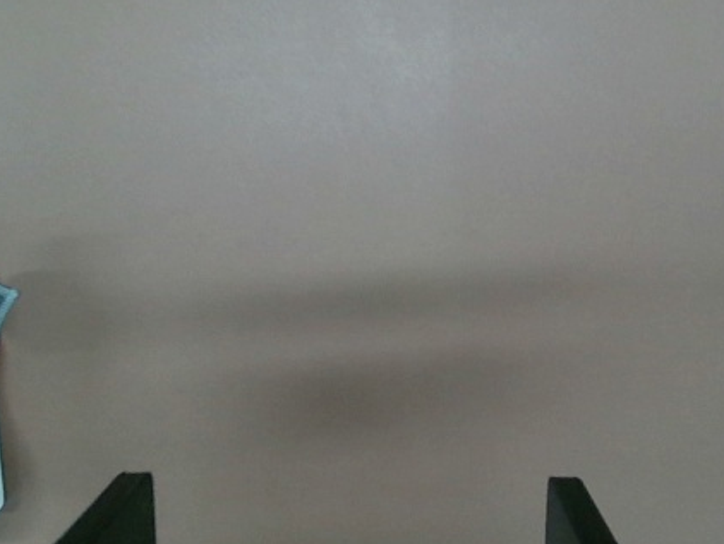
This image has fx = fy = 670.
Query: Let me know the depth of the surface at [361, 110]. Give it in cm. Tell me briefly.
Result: From the viewpoint of this photo, the surface at [361, 110] is 49.8 centimeters away.
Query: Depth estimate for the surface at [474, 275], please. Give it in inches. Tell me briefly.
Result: Measured from the camera, the surface at [474, 275] is 20.4 inches away.
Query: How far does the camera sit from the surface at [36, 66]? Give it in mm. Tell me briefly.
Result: In this image, the depth of the surface at [36, 66] is roughly 500 millimeters.
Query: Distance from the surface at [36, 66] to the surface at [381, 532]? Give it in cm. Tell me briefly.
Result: The surface at [381, 532] and the surface at [36, 66] are 45.6 centimeters apart.
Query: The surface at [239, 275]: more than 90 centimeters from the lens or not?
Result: no
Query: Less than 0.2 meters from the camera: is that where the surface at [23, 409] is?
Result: no
